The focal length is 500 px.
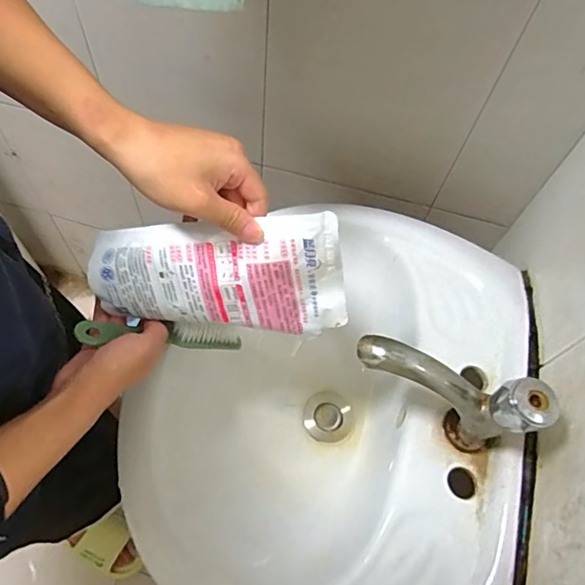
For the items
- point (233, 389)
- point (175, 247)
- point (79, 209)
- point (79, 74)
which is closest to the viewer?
point (79, 74)

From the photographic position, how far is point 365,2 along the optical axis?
499mm

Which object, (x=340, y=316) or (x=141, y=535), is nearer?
(x=340, y=316)

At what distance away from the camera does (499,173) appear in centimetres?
63.6

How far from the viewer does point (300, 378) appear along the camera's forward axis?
0.644 meters

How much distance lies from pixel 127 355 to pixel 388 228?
0.355 meters

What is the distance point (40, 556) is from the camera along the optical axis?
1037mm

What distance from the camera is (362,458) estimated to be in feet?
1.962

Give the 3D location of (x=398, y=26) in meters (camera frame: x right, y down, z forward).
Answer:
(0.103, -0.269, 0.511)

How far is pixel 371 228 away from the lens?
618 mm

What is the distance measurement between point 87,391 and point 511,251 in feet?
1.701

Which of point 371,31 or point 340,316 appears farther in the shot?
point 371,31

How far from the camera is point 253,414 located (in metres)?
0.600

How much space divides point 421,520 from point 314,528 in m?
0.113

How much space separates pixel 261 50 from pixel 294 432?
0.457 meters

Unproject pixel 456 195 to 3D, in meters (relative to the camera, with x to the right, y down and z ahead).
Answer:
(0.213, -0.130, 0.696)

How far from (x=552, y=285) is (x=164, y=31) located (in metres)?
0.515

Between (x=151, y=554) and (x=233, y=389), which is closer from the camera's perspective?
(x=151, y=554)

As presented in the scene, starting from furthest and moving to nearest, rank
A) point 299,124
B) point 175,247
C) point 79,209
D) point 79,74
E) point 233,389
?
point 79,209 → point 299,124 → point 233,389 → point 175,247 → point 79,74

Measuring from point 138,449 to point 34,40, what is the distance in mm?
366

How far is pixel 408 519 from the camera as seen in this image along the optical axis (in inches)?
18.96

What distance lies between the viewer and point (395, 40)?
52.8 centimetres

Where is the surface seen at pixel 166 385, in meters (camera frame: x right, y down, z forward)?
(-0.136, 0.098, 0.520)
